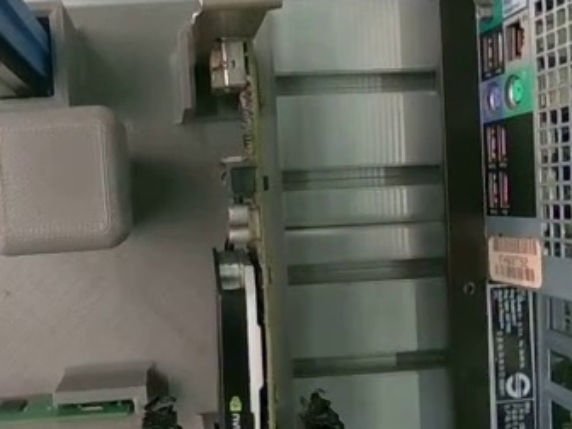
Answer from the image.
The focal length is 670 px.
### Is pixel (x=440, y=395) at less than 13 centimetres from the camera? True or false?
false

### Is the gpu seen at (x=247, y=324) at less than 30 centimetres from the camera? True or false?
true

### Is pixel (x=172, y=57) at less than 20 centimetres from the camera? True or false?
false

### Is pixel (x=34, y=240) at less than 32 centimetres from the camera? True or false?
true

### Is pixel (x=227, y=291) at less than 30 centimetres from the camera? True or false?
true

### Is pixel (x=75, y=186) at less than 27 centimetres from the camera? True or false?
true

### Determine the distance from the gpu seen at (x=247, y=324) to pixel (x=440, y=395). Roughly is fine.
That's roughly 13 centimetres.

